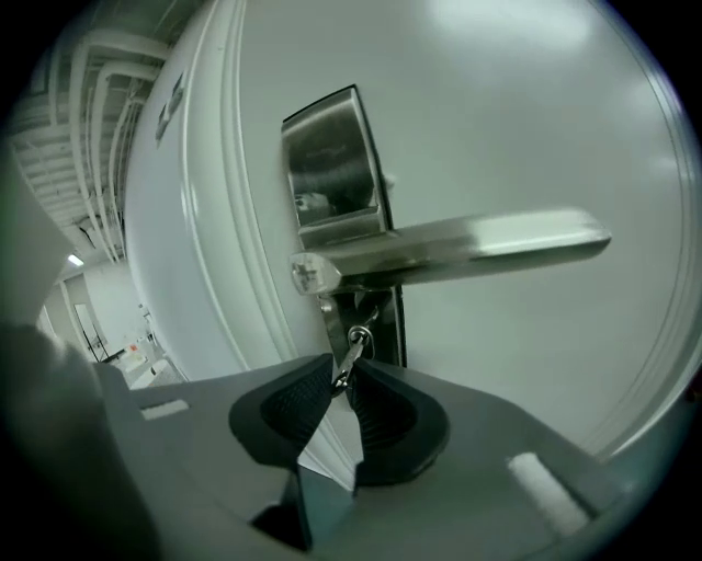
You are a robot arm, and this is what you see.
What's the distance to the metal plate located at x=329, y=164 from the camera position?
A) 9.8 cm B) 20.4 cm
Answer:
A
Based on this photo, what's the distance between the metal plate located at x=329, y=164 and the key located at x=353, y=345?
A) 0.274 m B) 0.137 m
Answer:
B
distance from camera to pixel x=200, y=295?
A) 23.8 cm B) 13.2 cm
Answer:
A
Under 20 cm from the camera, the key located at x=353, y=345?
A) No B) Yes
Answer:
B
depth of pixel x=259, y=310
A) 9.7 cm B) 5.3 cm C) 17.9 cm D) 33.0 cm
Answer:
C
